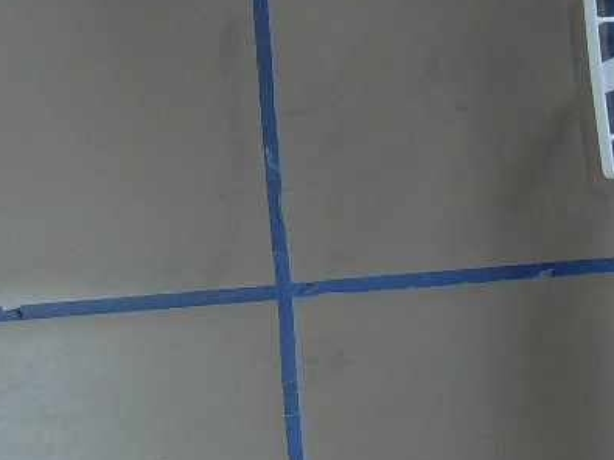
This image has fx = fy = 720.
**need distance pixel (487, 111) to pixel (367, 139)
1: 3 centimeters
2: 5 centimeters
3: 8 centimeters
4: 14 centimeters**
3: 8 centimeters

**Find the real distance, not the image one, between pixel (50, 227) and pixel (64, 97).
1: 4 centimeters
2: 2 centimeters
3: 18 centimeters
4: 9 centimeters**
4: 9 centimeters

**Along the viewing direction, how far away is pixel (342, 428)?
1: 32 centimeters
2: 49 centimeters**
2: 49 centimeters

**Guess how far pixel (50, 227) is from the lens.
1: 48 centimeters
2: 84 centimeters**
1: 48 centimeters

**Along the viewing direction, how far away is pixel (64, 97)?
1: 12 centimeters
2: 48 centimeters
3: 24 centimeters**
2: 48 centimeters

